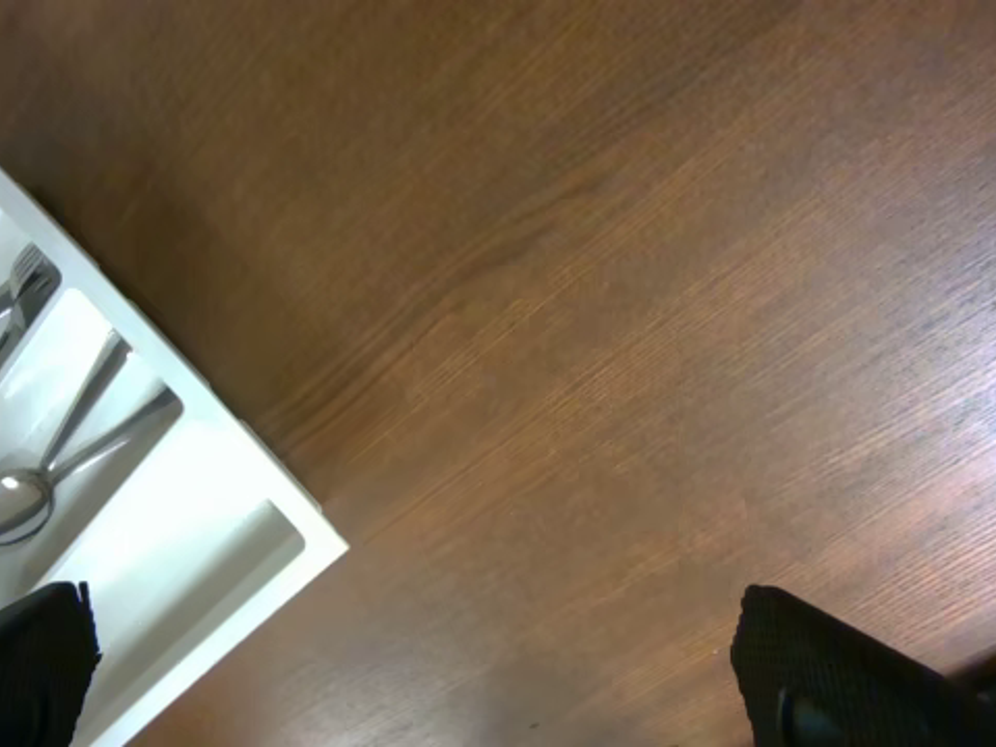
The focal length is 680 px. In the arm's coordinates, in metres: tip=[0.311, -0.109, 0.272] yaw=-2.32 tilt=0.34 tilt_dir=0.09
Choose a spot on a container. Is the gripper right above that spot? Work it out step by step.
Container: at (164, 561)
Spot straight below the gripper: (543, 334)
Error right in the image ≈ -0.244 m
Error up in the image ≈ -0.165 m
Image right, in the arm's axes = (cos(yaw), sin(yaw)) = (cos(-2.32), sin(-2.32)) = (-0.681, -0.732)
Image up, in the arm's axes = (-sin(yaw), cos(yaw)) = (0.732, -0.681)
Move = error right × image right + error up × image up = -0.244 × (-0.681, -0.732) + (-0.165) × (0.732, -0.681) = (0.045, 0.291) m
Target = tip + move = (0.311, -0.109) + (0.045, 0.291) = (0.356, 0.182) m
Length of the move = √(0.045² + 0.291²) = 0.294 m
Lined up (within 0.02 m)? 0.294 ≥ 0.02, so no
